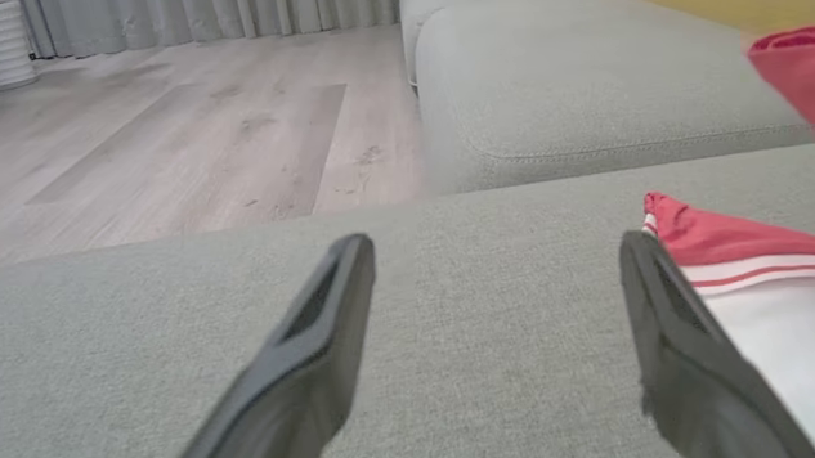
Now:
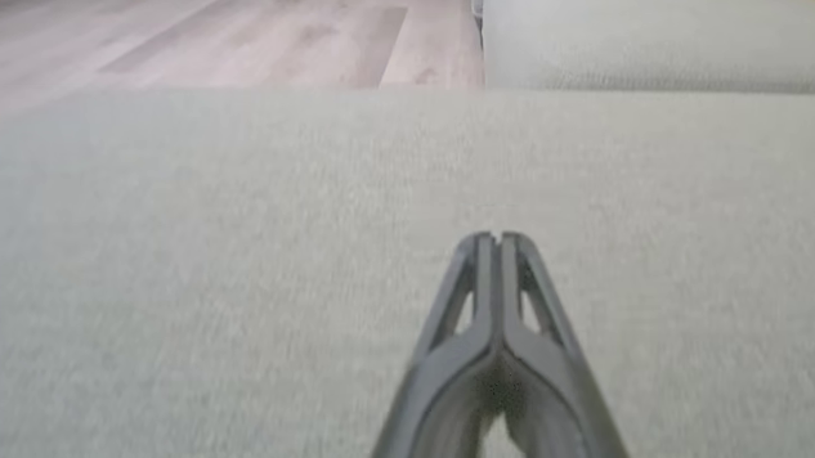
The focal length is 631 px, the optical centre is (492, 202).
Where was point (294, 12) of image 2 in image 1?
[230, 106]
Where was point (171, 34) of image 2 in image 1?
[105, 148]
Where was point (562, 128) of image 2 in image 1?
[478, 257]
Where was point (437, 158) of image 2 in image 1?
hidden
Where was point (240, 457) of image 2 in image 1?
out of view
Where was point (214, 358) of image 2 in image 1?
out of view
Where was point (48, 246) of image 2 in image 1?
out of view
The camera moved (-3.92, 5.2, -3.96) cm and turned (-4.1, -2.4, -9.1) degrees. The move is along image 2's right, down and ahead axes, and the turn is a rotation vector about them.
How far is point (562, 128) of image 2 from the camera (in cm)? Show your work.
In image 1: (478, 257)
Lens distortion: small
Without the rotation = (478, 257) rotated by (4.1, 2.4, 9.1) degrees = (499, 211)
Disparity in y = 211 - 128 = 83 px
Pixels from centre = 211 - 202 = 9 px
Depth = (focal length · move down - pixels from centre · move ahead) / disparity = (631 · 5.2 - 9 · (-3.96)) / 83 = (3281.2 - (-35.64)) / 83 = 3316.84 / 83 = 40.0 cm
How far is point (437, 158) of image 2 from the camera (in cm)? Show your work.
In image 1: hidden, so can't triangulate
Estimated depth ≈ 35.0 cm
